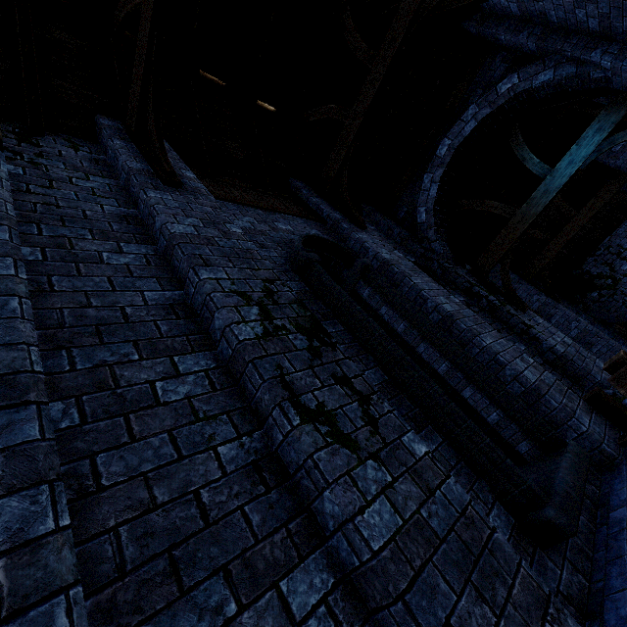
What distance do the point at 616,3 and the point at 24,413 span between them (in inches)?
335

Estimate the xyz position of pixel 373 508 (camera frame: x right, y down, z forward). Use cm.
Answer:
(33, 107, 172)

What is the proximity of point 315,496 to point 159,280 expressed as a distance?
2.21 metres

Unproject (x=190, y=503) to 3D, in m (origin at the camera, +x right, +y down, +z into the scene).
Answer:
(-0.63, 0.97, 1.60)

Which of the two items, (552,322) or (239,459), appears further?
(552,322)

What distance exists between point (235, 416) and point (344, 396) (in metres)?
0.79

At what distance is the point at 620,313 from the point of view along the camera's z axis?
1261 centimetres

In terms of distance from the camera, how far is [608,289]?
1280cm

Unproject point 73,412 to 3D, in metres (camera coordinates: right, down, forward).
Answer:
(-1.28, 0.53, 1.68)

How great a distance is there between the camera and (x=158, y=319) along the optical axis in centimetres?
247

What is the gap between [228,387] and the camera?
2.27 meters

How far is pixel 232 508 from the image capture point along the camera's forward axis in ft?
5.48

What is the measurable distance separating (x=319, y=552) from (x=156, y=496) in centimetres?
91

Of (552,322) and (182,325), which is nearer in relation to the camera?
(182,325)

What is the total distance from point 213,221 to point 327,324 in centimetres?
177

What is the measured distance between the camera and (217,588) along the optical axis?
4.58 ft

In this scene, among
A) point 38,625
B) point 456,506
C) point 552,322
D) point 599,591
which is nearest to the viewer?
point 38,625

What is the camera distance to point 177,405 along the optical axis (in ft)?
6.52

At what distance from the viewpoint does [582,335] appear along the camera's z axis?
35.9 feet

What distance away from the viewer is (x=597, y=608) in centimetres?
213

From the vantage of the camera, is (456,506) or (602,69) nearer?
(456,506)

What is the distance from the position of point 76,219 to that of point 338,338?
111 inches

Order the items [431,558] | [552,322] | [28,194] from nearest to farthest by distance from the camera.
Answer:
[431,558] < [28,194] < [552,322]
